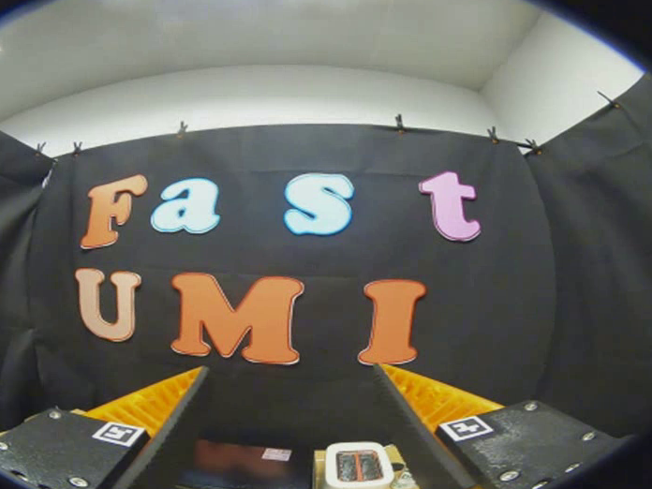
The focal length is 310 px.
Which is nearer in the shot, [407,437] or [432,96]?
[407,437]

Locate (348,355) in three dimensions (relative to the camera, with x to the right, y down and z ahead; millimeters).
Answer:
(60, 314, 716)

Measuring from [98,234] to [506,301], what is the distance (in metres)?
1.269

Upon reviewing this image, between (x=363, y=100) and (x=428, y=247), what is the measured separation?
1385 mm

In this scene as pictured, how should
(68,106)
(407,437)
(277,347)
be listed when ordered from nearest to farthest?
(407,437) → (277,347) → (68,106)

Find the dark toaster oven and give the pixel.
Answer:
(245,477)

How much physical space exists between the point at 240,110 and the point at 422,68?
1.333 meters

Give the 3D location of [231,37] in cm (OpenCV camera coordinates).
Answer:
(-53.6, -154.4, 146.7)

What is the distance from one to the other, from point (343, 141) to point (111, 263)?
81.3cm

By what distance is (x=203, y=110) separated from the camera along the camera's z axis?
1563 mm

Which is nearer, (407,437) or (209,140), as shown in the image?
(407,437)

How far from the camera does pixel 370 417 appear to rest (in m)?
0.677

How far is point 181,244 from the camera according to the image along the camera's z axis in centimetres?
77.4

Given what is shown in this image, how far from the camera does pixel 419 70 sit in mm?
1803

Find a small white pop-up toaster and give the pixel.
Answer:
(354, 473)

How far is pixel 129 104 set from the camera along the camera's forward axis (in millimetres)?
1538

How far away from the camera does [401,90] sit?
71.05 inches

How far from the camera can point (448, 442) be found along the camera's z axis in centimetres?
6.7

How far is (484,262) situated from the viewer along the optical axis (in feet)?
2.653
